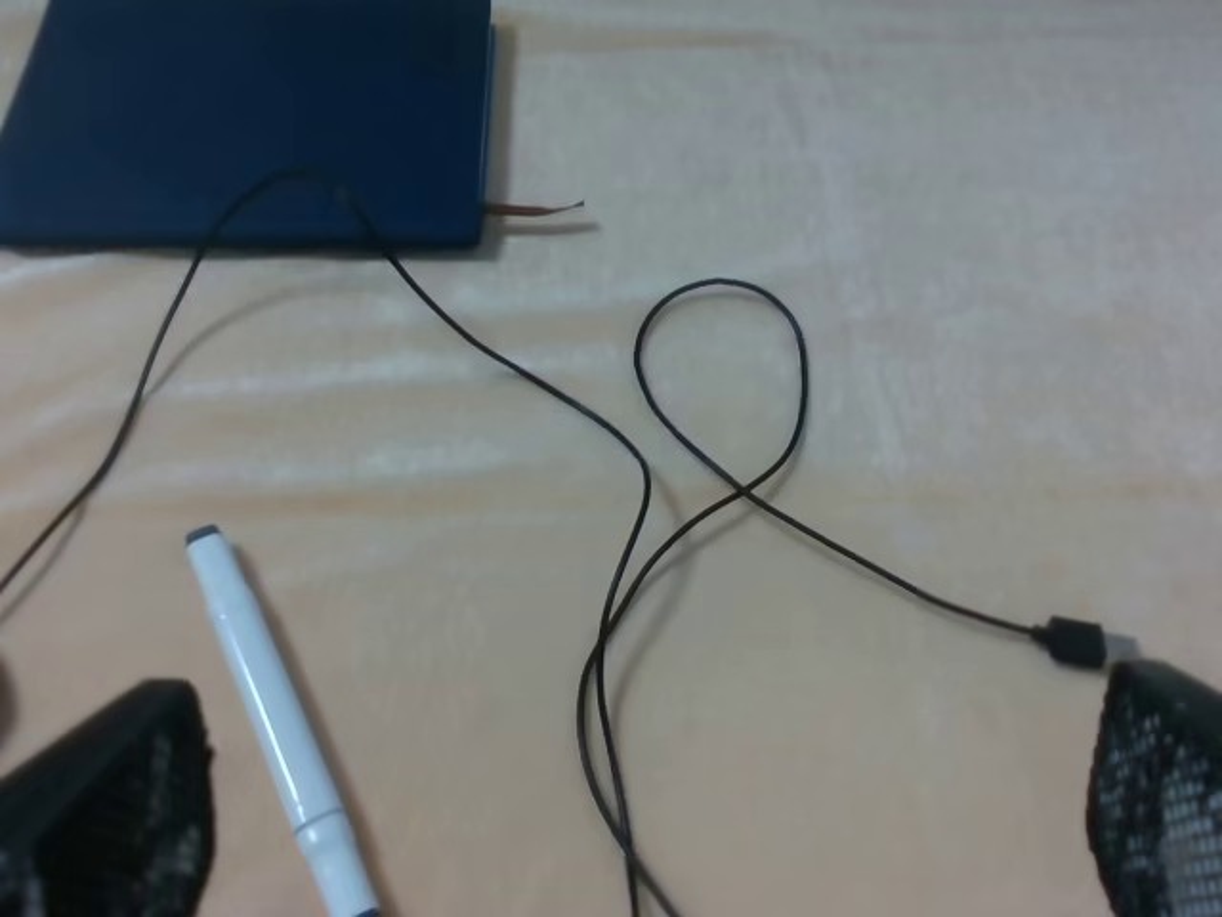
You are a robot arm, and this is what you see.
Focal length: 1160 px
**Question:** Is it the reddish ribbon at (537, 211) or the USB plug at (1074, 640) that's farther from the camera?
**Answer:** The reddish ribbon

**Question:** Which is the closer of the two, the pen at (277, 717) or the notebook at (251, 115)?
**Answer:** The pen

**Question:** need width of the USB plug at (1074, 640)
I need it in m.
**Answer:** Around 0.016 m

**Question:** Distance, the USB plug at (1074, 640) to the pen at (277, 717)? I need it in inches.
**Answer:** Around 10.4 in

